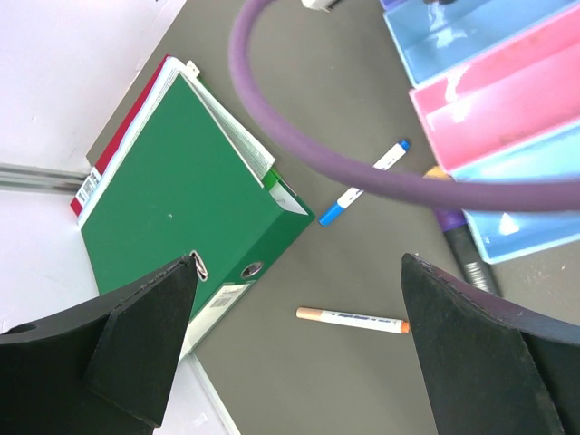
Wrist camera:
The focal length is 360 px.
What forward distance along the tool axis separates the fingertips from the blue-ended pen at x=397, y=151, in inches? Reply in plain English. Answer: The blue-ended pen at x=397, y=151 is 7.9 inches ahead.
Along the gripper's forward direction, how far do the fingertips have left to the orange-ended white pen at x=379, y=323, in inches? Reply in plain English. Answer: Looks like 2.7 inches.
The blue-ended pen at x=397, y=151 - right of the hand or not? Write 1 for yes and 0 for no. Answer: 1
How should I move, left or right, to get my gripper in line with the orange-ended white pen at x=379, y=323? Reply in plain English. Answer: From what I can see, right.
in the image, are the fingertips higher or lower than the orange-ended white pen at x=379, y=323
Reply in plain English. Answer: In the image, the fingertips appear higher than the orange-ended white pen at x=379, y=323.
